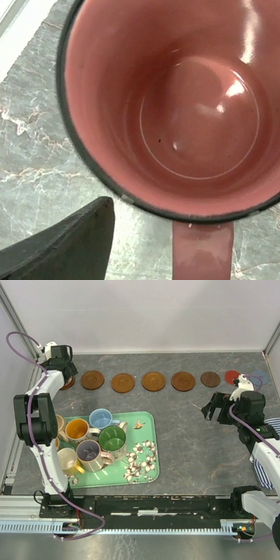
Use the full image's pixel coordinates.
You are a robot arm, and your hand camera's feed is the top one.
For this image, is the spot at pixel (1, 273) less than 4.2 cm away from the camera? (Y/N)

N

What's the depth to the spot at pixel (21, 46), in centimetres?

The spot at pixel (21, 46) sits about 24.9 cm away.

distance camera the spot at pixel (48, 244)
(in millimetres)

Depth: 97 mm.

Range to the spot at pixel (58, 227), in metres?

Approximately 0.111 m.

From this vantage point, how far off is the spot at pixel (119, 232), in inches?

It's 9.1 in away.

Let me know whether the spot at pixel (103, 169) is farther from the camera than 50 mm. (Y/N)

Y

